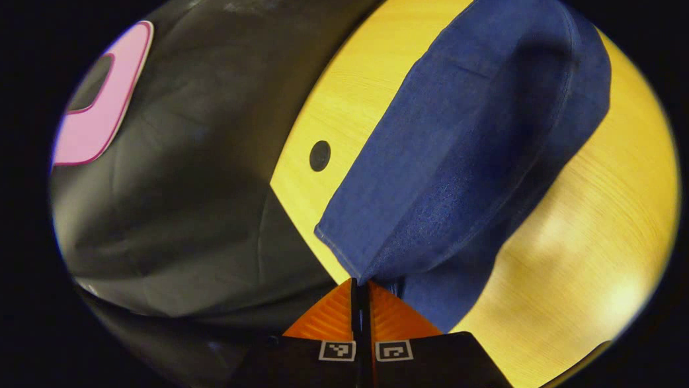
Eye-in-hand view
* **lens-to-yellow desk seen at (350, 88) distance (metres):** 0.303
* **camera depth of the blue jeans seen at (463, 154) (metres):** 0.163
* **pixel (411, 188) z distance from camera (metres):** 0.210
